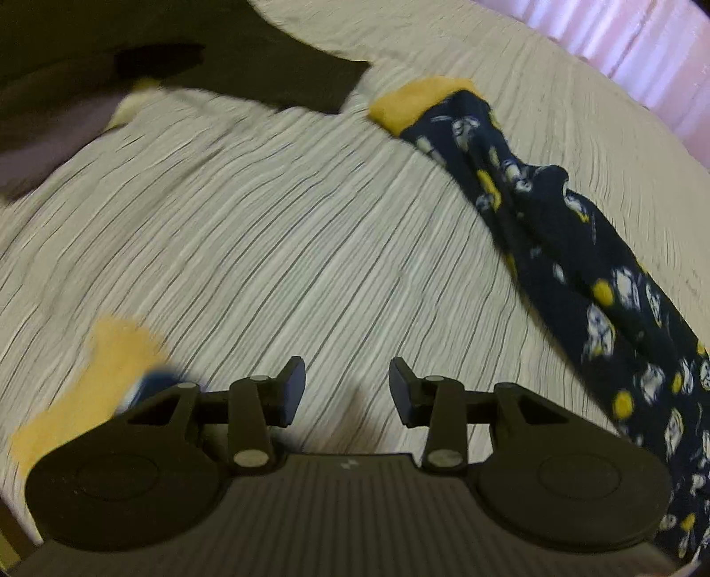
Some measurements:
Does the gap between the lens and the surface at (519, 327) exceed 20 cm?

Yep.

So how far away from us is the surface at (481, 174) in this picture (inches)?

11.7 in.

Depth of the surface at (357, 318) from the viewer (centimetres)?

24.1 cm.

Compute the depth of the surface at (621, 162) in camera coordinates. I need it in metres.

0.431 m.

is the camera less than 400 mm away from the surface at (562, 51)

Nope.

